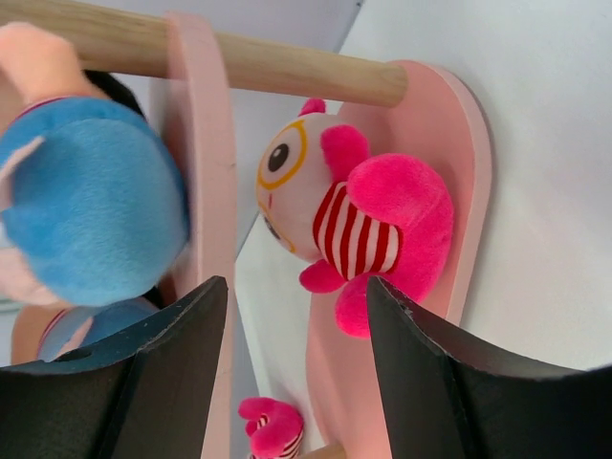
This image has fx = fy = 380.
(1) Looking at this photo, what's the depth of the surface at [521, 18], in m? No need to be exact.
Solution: around 0.22m
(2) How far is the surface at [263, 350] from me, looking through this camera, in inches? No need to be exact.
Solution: around 25in
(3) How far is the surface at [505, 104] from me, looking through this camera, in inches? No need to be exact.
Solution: around 9in
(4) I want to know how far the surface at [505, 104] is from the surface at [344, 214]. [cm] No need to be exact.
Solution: around 12cm
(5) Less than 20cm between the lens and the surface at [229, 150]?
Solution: yes
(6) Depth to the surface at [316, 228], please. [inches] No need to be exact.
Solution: around 10in
